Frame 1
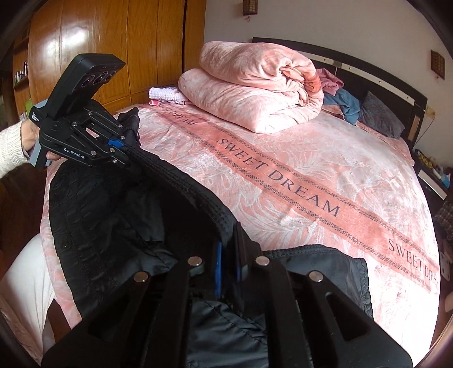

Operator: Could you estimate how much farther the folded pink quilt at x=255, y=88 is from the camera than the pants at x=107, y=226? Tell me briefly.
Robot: 338 mm farther.
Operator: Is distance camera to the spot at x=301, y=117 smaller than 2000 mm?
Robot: yes
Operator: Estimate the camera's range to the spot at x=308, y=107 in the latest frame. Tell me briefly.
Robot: I'd estimate 752 mm.
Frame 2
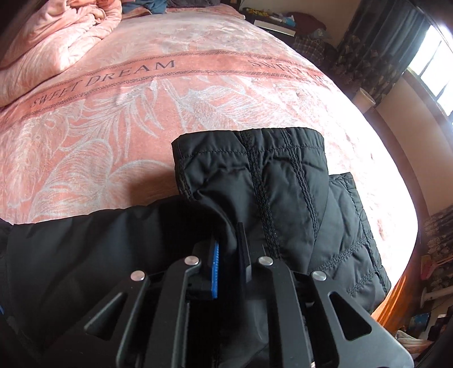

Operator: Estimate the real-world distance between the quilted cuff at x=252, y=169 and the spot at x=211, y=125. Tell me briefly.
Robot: Around 107 mm, point to point.
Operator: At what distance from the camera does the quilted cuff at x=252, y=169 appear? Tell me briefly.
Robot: 143 mm or so.
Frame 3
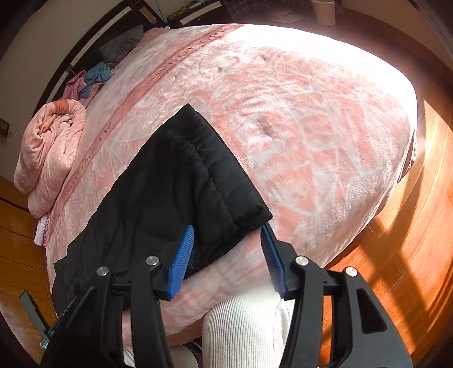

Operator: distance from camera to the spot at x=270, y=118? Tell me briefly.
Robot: 207 mm.
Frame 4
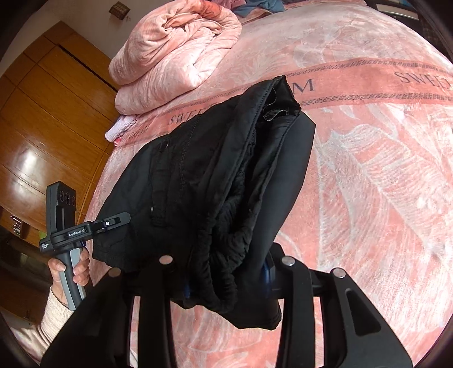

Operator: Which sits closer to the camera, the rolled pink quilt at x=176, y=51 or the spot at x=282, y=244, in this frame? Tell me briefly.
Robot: That's the spot at x=282, y=244.
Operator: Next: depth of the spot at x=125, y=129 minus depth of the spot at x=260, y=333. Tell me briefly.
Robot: 724 mm farther.
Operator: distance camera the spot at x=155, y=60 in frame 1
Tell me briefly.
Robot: Roughly 1572 mm.
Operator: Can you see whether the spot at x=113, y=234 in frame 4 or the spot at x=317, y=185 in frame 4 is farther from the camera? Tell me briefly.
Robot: My answer is the spot at x=113, y=234 in frame 4.
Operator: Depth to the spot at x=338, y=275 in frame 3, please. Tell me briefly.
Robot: Close to 65 mm.
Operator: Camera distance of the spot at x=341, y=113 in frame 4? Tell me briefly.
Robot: Estimated at 187 mm.
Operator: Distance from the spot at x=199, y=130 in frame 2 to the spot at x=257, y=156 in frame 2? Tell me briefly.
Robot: Approximately 98 mm.
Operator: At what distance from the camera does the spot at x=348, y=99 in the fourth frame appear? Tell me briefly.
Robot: The camera is 188 mm from the spot at x=348, y=99 in the fourth frame.
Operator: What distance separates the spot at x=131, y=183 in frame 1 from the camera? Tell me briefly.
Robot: It's about 304 mm away.
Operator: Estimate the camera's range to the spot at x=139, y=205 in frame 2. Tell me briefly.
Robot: I'd estimate 142 mm.
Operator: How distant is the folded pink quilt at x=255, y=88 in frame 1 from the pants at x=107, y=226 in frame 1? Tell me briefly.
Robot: The distance is about 665 mm.
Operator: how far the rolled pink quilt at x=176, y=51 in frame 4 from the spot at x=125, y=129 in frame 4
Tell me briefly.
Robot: I'd say 587 mm.
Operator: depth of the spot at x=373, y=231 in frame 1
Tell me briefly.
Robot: Close to 303 mm.
